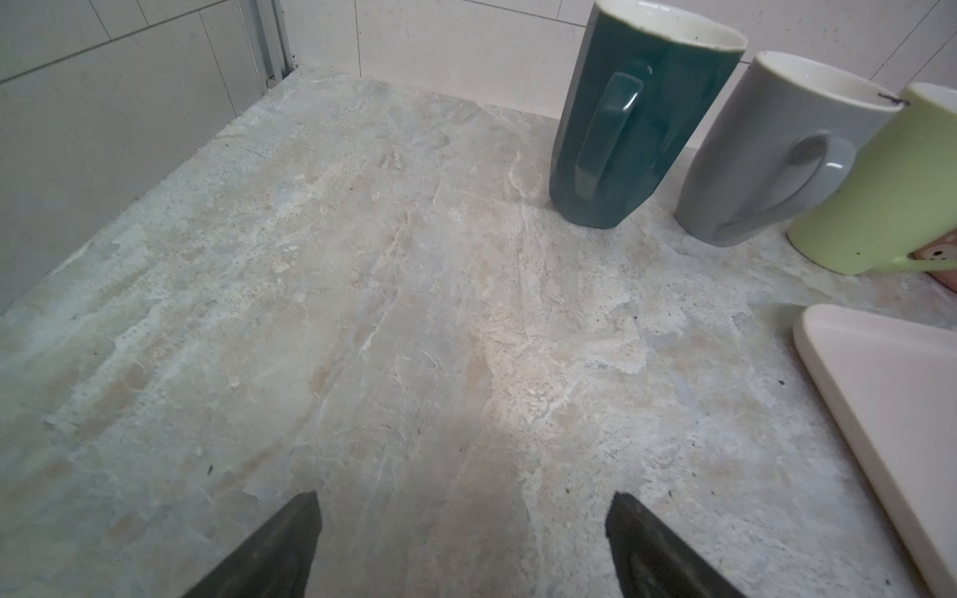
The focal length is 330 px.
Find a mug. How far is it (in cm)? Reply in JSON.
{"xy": [656, 63], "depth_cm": 16.8}
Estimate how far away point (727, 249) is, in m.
0.269
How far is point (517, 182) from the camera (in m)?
0.283
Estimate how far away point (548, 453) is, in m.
0.152
